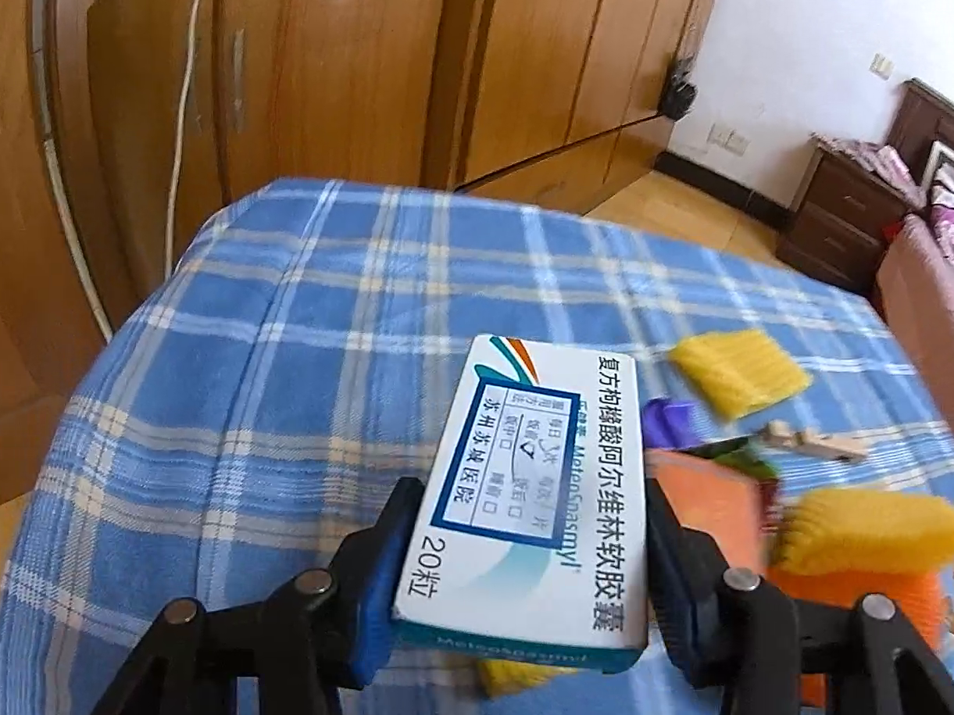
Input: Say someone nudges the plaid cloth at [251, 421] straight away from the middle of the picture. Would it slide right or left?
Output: Left
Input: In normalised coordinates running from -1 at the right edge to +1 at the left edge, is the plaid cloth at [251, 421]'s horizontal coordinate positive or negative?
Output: Positive
